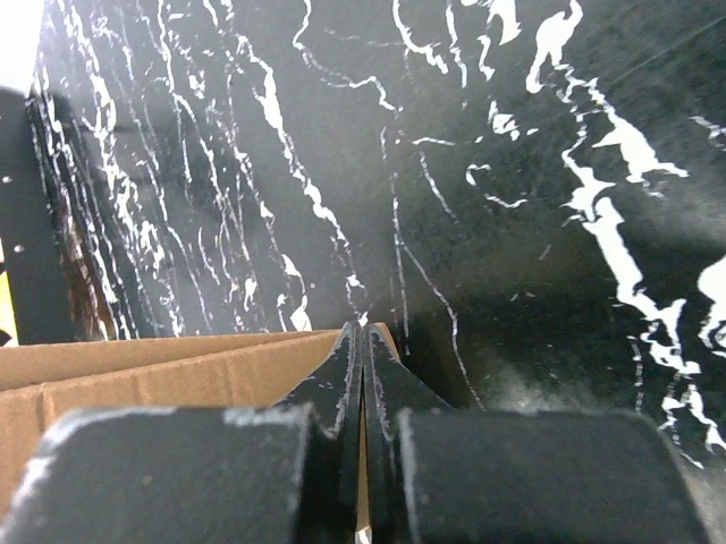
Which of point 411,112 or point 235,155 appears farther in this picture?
point 235,155

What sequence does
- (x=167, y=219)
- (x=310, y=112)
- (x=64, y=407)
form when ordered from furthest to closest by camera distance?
(x=167, y=219) > (x=310, y=112) > (x=64, y=407)

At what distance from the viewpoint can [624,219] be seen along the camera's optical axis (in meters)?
0.117

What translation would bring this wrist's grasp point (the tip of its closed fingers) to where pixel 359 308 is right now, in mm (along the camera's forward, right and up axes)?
(42, -2, 6)

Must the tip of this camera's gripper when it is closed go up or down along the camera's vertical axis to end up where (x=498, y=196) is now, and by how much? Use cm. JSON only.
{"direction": "up", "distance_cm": 4.5}

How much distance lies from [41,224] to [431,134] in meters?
0.531

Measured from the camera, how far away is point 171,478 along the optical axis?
0.101ft

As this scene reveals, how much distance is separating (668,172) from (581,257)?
3.0cm

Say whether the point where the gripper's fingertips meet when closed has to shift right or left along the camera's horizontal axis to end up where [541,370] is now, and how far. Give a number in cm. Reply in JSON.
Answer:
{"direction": "right", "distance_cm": 5.6}

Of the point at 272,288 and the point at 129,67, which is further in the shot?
the point at 129,67

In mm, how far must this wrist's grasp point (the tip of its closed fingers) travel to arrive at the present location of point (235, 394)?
45

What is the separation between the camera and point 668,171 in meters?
0.108

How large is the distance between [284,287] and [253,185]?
0.057m

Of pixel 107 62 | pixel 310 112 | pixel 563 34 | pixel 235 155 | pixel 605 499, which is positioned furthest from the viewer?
pixel 107 62

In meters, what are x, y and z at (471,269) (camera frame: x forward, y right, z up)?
(0.151, 0.035, 0.003)

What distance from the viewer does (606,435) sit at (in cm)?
3.3

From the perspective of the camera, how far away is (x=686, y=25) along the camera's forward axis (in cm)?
10.3

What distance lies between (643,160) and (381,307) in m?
0.104

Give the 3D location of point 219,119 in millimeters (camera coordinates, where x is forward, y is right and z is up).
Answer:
(250, -84, 89)

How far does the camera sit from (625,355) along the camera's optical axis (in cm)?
12.1

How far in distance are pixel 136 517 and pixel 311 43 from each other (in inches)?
7.84

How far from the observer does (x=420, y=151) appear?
159 millimetres

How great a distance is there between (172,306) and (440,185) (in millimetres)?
249

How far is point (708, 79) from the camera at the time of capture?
3.98 inches

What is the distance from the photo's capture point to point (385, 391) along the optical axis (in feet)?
0.294

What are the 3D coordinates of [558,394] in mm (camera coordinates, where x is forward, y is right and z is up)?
(135, 58, -36)
